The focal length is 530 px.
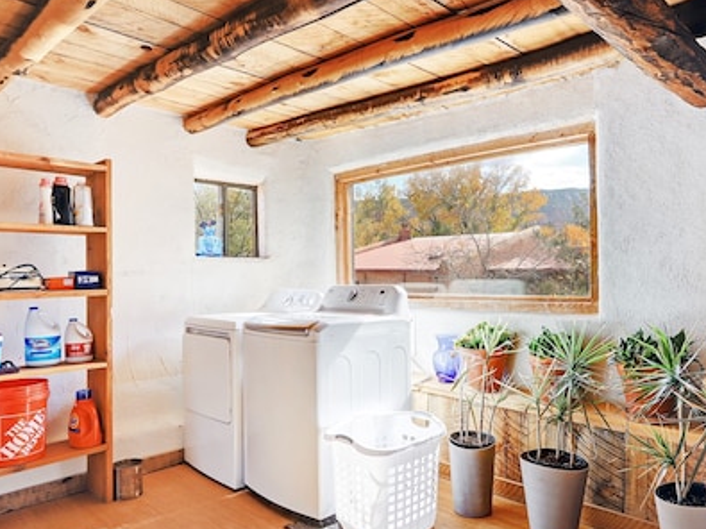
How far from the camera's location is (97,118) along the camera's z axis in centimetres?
303

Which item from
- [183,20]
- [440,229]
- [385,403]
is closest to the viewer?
[183,20]

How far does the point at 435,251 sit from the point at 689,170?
150 centimetres

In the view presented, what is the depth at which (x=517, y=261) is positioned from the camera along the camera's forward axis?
114 inches

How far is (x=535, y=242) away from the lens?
281 cm

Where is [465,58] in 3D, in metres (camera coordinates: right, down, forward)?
(0.53, -0.95, 2.43)

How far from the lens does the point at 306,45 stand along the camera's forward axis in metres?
2.37

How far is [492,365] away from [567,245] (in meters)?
0.73

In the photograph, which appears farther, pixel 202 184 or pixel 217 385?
pixel 202 184

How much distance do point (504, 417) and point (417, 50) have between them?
1772 millimetres

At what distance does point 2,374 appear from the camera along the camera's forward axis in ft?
7.95

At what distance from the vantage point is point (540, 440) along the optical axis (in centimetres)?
240

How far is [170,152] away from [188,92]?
0.49m

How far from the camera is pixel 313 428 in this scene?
7.83 feet

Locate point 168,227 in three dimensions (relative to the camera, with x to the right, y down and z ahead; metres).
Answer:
(-1.09, -0.22, 3.28)

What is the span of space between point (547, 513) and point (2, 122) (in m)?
3.11

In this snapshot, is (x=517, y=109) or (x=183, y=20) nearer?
(x=183, y=20)

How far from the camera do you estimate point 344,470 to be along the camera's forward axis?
2311mm

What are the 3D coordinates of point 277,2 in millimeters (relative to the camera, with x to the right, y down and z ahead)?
(-252, -902, 1874)

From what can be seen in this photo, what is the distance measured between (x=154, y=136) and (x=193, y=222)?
1.79ft

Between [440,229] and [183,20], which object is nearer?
[183,20]

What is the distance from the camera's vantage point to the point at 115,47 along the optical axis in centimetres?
241

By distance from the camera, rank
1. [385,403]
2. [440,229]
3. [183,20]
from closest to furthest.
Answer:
[183,20] → [385,403] → [440,229]
